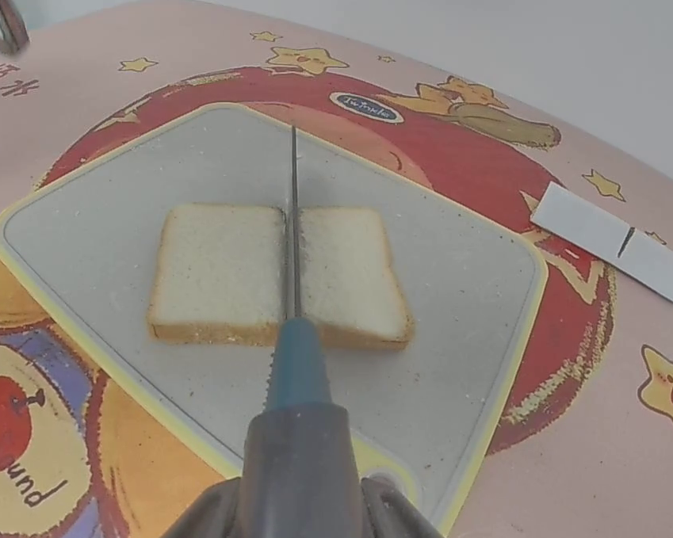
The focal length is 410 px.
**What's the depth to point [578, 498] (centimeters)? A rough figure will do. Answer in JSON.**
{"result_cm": 14}

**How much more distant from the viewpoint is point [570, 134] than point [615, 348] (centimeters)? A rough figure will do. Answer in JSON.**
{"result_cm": 19}

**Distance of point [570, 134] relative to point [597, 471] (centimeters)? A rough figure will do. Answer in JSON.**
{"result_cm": 35}

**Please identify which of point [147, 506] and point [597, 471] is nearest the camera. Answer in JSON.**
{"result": "point [147, 506]"}

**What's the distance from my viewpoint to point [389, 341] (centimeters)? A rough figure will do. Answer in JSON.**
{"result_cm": 16}

